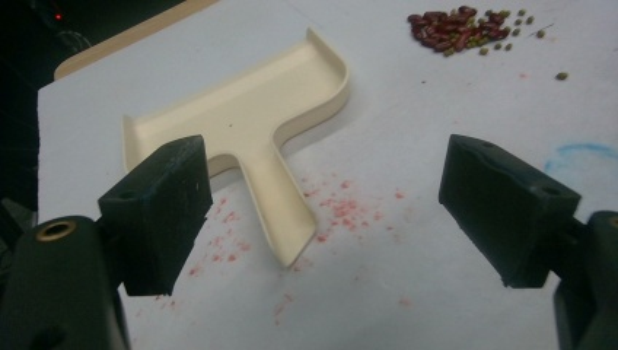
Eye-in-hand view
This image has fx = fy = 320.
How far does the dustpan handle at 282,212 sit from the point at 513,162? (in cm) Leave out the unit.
13.3

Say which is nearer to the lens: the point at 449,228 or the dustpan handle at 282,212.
point at 449,228

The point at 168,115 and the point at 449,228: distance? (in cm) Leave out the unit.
23.5

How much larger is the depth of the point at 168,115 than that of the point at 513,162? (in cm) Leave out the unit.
19.0

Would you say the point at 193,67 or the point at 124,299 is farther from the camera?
point at 193,67

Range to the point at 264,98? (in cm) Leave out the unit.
25.7

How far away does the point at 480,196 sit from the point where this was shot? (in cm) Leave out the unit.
8.4

